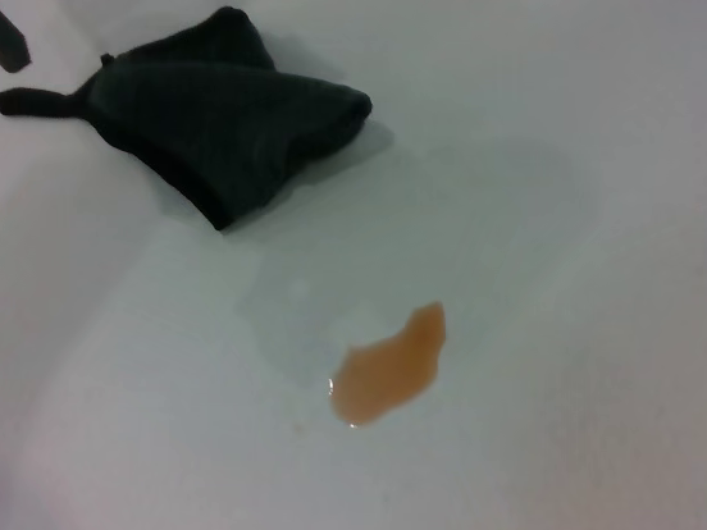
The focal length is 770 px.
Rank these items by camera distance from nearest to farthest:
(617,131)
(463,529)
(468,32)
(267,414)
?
1. (463,529)
2. (267,414)
3. (617,131)
4. (468,32)

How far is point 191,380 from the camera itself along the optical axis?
298 mm

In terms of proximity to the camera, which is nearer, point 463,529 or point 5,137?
point 463,529

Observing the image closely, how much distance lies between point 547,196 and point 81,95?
0.222 metres

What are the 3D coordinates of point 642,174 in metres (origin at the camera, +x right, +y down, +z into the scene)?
(0.117, -0.036, 0.313)

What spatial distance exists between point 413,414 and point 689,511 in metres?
0.095

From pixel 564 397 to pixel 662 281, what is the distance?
6.0cm

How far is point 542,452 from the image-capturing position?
0.864 ft

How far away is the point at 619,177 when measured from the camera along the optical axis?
31.4cm

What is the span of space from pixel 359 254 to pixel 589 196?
3.77 inches

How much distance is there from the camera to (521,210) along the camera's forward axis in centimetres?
31.3

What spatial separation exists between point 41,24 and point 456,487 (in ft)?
1.047

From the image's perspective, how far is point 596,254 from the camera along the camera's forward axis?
0.298m

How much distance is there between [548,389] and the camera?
274mm

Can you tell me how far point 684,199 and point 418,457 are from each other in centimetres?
14.7

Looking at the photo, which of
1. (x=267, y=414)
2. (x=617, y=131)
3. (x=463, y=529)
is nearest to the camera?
(x=463, y=529)

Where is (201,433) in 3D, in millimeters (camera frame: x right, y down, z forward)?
(-56, 62, 287)

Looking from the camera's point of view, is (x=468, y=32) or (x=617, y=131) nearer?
(x=617, y=131)

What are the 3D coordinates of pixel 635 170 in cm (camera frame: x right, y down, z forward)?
(11.5, -3.8, 31.5)

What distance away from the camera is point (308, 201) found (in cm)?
33.1

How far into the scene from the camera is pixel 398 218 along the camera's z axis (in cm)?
32.0

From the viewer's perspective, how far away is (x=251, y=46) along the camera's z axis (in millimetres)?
363
